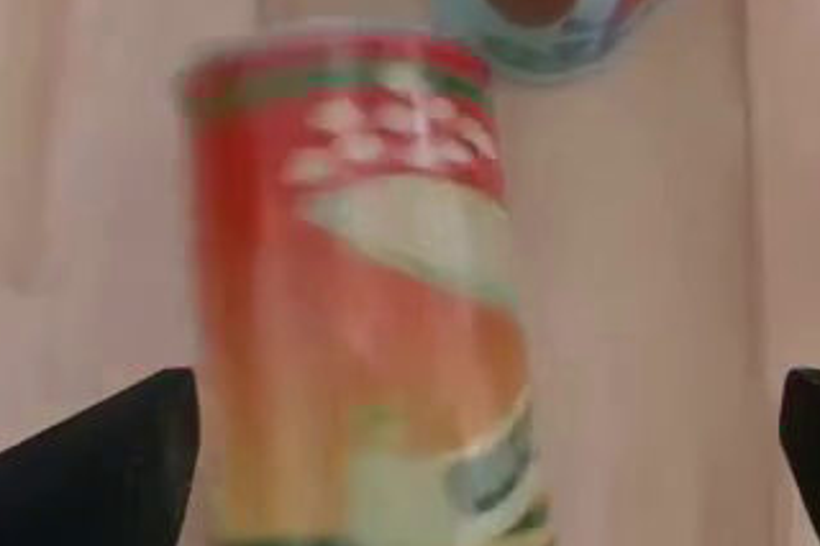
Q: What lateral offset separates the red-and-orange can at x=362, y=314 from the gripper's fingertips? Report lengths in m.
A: 0.021 metres to the left.
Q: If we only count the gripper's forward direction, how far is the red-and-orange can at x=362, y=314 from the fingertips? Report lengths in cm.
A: 2.9 centimetres.
